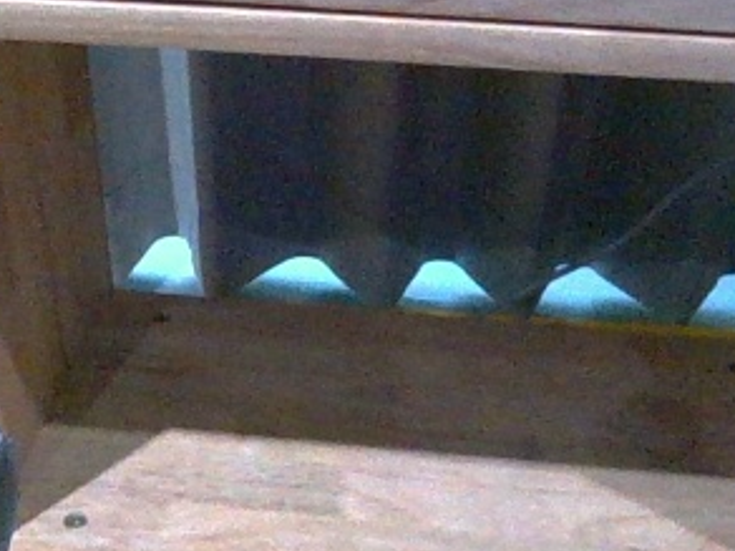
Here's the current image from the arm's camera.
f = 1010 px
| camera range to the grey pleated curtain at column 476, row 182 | 84.1 cm |
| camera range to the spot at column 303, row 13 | 36.4 cm |
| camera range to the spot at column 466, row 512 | 62.8 cm |
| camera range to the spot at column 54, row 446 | 65.9 cm |
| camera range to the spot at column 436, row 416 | 70.8 cm |
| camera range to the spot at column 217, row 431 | 68.3 cm |
